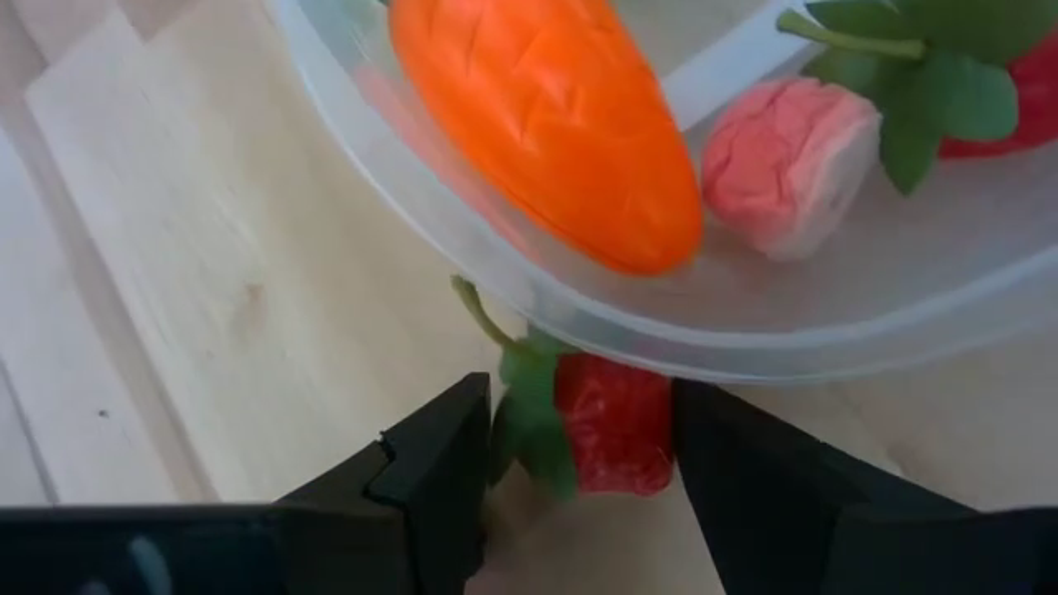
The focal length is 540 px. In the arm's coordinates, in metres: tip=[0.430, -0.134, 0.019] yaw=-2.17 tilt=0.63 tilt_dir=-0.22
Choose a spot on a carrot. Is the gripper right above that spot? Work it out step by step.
Carrot: pixel (554, 123)
Where the gripper would land: (583, 395)
Gap right in the picture ≈ 0.003 m
Gap up in the picture ≈ 0.040 m
Picture right, in the arm's axes = (cos(yaw), sin(yaw)) = (cos(-2.17), sin(-2.17)) = (-0.564, -0.826)
Picture up, in the arm's axes = (-sin(yaw), cos(yaw)) = (0.826, -0.564)
Move = gap right × picture right + gap up × picture up = 0.003 × (-0.564, -0.826) + 0.040 × (0.826, -0.564) = (0.031, -0.025) m
Goal = tip + move = (0.430, -0.134) + (0.031, -0.025) = (0.461, -0.159) m
Length of the move = √(0.031² + (-0.025)²) = 0.040 m
Lined up (within 0.02 m)? 0.040 ≥ 0.02, so no
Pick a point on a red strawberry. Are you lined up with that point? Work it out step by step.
Red strawberry: pixel (612, 420)
Where the gripper would land: (583, 395)
Gap right in the picture ≈ 0.007 m
Gap up in the picture ≈ -0.005 m
Picture right, in the arm's axes = (cos(yaw), sin(yaw)) = (cos(-2.17), sin(-2.17)) = (-0.564, -0.826)
Picture up, in the arm's axes = (-sin(yaw), cos(yaw)) = (0.826, -0.564)
Move = gap right × picture right + gap up × picture up = 0.007 × (-0.564, -0.826) + (-0.005) × (0.826, -0.564) = (-0.008, -0.003) m
Goal = tip + move = (0.430, -0.134) + (-0.008, -0.003) = (0.422, -0.137) m
Length of the move = √((-0.008)² + (-0.003)²) = 0.009 m
Lined up (within 0.02 m)? 0.009 < 0.02, so yes
